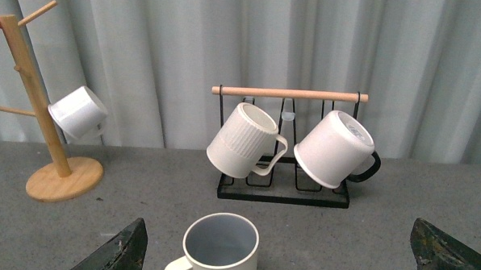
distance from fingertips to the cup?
Around 239 mm.

